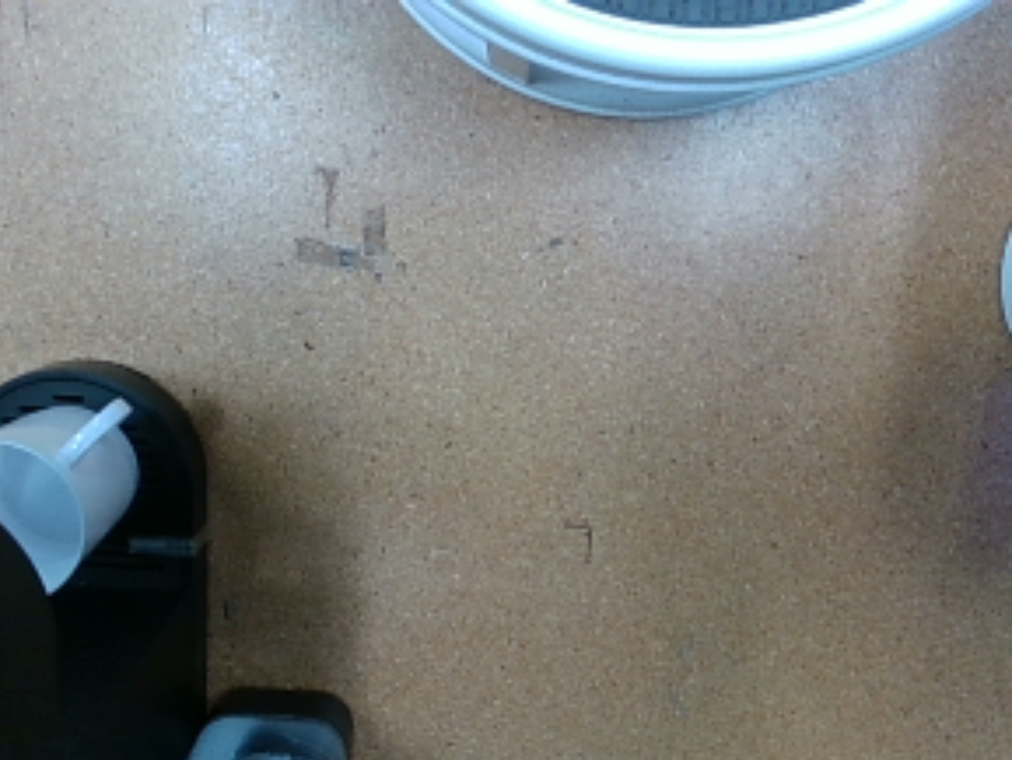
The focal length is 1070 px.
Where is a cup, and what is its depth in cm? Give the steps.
Position in the image: (54, 474)
Edge pixels: (11, 425), (113, 521)
Span in pixels = √((113 - 11)² + (521 - 425)²) = 140 px
Real span ≈ 6.1 cm
Depth = focal length · real span / span in pixels = 1070 · 6.1 / 140 = 46.6 cm
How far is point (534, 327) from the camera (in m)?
0.54
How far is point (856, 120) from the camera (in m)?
0.51
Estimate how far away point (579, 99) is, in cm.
47.7
